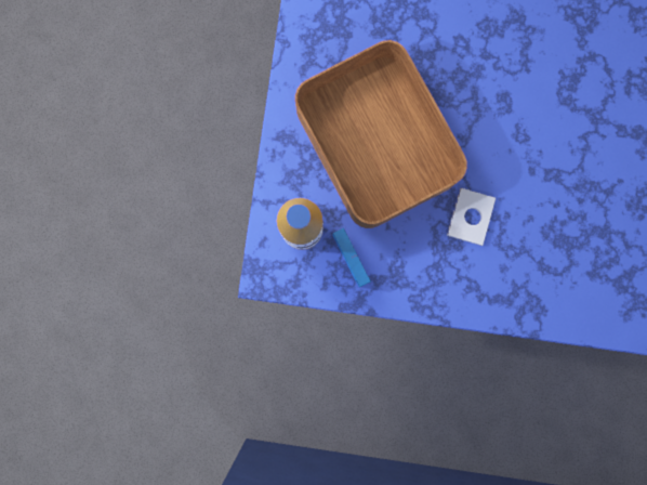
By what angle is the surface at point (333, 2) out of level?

0 deg

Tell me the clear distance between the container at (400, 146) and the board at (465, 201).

0.011 m

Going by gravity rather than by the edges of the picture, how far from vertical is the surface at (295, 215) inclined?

90 deg

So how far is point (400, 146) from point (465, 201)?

0.127 m

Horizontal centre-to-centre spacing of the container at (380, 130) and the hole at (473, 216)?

0.183 m

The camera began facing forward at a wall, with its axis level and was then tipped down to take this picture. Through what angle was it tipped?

86 deg

